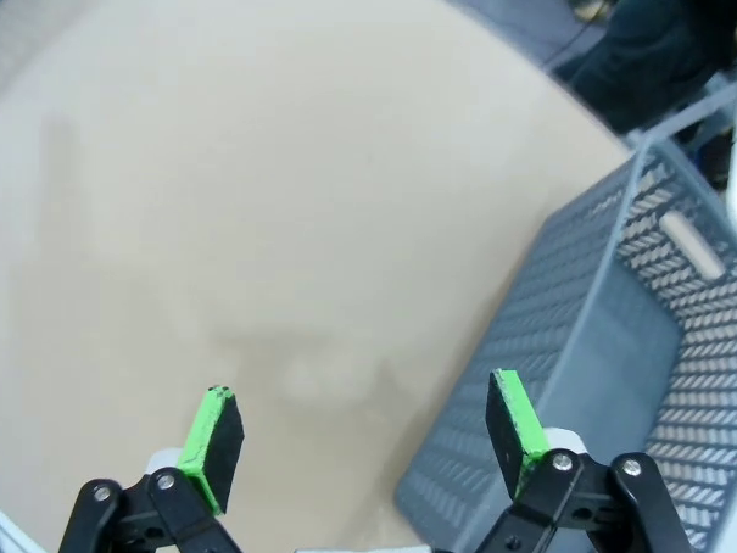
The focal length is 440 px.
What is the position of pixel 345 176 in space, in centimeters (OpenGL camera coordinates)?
(-1.7, 7.3, -31.9)

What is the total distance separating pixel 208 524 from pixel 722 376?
16.00 inches

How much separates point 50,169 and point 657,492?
1.258 ft

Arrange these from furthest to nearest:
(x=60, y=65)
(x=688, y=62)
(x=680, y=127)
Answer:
1. (x=680, y=127)
2. (x=688, y=62)
3. (x=60, y=65)

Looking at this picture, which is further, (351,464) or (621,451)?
(621,451)

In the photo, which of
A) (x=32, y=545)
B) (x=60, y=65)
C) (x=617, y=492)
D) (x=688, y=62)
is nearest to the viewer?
(x=617, y=492)

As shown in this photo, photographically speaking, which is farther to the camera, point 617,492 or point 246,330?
point 246,330

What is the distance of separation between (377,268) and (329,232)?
42 mm

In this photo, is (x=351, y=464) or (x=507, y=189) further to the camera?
(x=507, y=189)

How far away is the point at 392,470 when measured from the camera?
0.29 m

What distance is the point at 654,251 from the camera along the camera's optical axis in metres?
0.33

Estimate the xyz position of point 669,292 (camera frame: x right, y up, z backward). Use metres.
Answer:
(0.283, -0.013, -0.350)

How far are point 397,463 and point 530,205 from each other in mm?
231

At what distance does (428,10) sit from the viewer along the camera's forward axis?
1.215ft

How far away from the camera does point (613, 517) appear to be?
80 millimetres

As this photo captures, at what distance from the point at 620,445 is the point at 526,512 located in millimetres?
335

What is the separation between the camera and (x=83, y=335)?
255mm

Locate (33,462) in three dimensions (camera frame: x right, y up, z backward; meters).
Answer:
(-0.236, -0.128, -0.227)

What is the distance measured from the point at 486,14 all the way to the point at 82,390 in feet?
6.21

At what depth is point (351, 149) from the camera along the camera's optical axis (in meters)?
0.32

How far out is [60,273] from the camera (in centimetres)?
25.9

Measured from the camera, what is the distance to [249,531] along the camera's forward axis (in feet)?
0.84

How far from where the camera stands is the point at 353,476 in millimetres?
279
